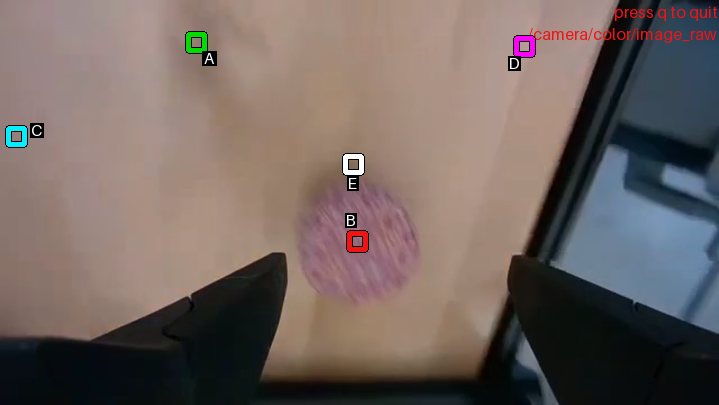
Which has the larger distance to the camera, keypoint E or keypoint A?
Keypoint E
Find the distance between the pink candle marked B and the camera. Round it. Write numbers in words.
Eighteen centimetres
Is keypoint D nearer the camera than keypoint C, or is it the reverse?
Keypoint C
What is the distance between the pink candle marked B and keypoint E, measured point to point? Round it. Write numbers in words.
Five centimetres
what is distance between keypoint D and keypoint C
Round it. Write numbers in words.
Twenty-seven centimetres
